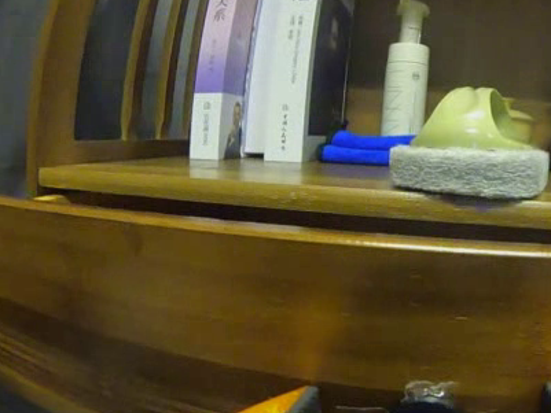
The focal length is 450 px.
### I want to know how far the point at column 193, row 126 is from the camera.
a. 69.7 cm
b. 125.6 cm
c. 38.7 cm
c. 38.7 cm

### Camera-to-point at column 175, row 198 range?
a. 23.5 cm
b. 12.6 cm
a. 23.5 cm

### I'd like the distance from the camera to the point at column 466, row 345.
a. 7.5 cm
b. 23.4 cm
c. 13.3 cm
c. 13.3 cm

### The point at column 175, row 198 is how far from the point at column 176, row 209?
0.6 cm.

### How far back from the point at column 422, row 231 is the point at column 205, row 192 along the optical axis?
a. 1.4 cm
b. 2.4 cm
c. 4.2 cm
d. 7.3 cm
c. 4.2 cm

